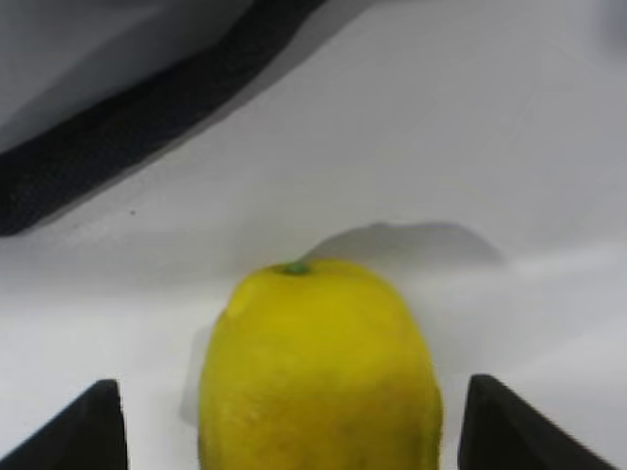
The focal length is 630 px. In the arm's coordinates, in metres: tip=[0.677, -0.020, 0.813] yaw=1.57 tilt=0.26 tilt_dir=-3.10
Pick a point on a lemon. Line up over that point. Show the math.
Lemon: at (319, 434)
Spot straight below the gripper: (289, 420)
Offset right in the picture ≈ 0.006 m
Offset up in the picture ≈ 0.000 m
Picture right, in the arm's axes = (cos(yaw), sin(yaw)) = (cos(1.57), sin(1.57)) = (0.001, 1.000)
Picture up, in the arm's axes = (-sin(yaw), cos(yaw)) = (-1.000, 0.001)
Move = offset right × picture right + offset up × picture up = 0.006 × (0.001, 1.000) + 0.000 × (-1.000, 0.001) = (0.000, 0.006) m
Goal = tip + move = (0.677, -0.020) + (0.000, 0.006) = (0.677, -0.014) m
Length of the move = √(0.000² + 0.006²) = 0.006 m
Lined up before the move (within 0.02 m)? 0.006 < 0.02, so yes
